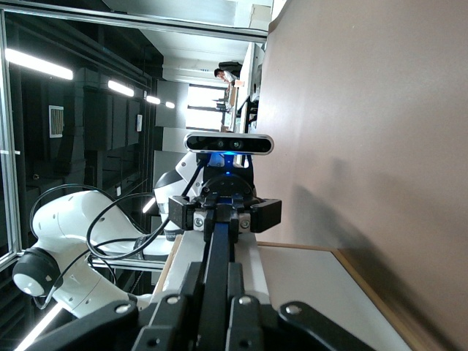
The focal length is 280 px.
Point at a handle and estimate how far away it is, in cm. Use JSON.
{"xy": [218, 255], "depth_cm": 17.3}
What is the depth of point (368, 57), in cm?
33.1
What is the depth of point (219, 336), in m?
0.110
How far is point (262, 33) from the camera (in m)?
1.220
